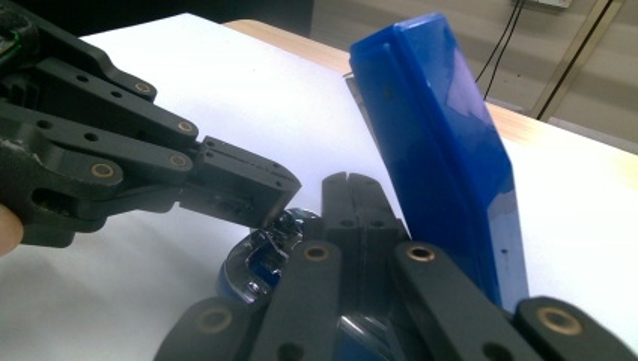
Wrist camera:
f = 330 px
<question>What's the camera depth reading for the spot at (569, 23), in centimetres? A rough figure will do. Return JSON.</question>
<answer>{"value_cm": 101}</answer>
<question>Calculate the distance from the spot at (548, 190) to the spot at (407, 81). Give it in centimetres. A rough figure will do. Return JSON.</question>
<answer>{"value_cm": 19}</answer>
<question>What's the z-distance of the spot at (137, 224) from the camera, in centimetres? A rough figure will do. Return JSON.</question>
<answer>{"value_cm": 17}</answer>
<question>For this image, determine the depth of the spot at (83, 53). Give it in centimetres. A rough figure will do. Return JSON.</question>
<answer>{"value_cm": 11}</answer>
<question>Give me the range from the camera to the spot at (407, 81). Give it in centimetres. A rough figure will do. Return JSON.</question>
<answer>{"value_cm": 7}</answer>
<question>Tell which is farther away: the spot at (548, 190) or the spot at (205, 239). Return JSON.</question>
<answer>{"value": "spot at (548, 190)"}</answer>
